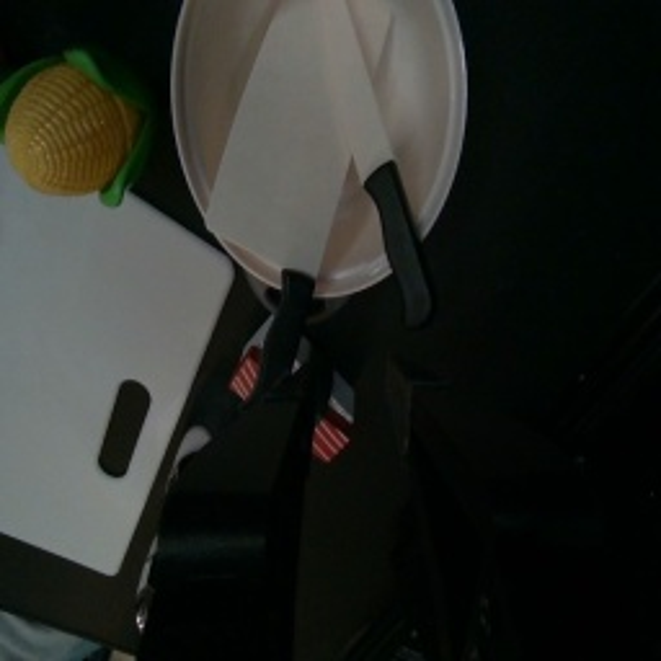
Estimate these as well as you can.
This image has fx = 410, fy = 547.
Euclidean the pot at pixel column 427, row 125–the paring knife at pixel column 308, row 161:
0.05 meters
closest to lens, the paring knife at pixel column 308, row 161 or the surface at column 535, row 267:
the paring knife at pixel column 308, row 161
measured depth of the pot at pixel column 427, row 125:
0.17 meters
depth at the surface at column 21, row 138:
0.14 meters
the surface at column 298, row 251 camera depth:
0.18 meters
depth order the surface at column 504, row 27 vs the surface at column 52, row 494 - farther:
the surface at column 52, row 494
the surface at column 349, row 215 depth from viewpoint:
0.19 meters
